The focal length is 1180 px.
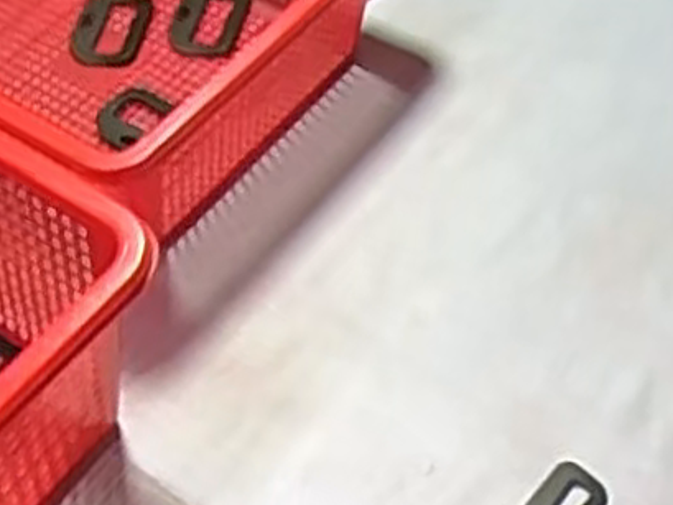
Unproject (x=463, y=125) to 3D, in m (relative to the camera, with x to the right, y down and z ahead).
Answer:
(0.071, -0.071, 0.660)

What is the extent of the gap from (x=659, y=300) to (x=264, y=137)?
239 mm

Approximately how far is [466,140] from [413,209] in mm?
56

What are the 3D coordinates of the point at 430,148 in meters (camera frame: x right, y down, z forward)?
(0.052, -0.057, 0.651)

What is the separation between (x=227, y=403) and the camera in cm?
56.5

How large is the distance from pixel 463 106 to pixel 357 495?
244mm

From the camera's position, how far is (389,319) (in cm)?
58.7

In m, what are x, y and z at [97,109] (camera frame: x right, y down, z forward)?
(-0.138, -0.083, 0.693)

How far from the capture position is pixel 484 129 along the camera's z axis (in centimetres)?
65.6

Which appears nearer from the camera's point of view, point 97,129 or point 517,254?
point 517,254

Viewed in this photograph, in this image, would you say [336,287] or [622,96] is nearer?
[336,287]

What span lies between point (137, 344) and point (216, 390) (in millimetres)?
46

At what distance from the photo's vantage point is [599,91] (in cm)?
67.7

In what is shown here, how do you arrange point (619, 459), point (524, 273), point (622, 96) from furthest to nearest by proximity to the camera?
point (622, 96) → point (524, 273) → point (619, 459)

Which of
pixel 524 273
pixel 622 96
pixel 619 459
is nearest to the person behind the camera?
pixel 619 459

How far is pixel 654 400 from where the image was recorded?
556mm

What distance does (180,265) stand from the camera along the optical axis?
620 millimetres

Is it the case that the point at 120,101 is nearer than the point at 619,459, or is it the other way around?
the point at 619,459

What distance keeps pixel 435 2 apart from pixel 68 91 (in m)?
0.229

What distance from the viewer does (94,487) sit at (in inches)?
21.54

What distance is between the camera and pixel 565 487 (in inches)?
20.85

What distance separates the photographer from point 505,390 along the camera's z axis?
560 mm

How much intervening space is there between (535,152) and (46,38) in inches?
12.45
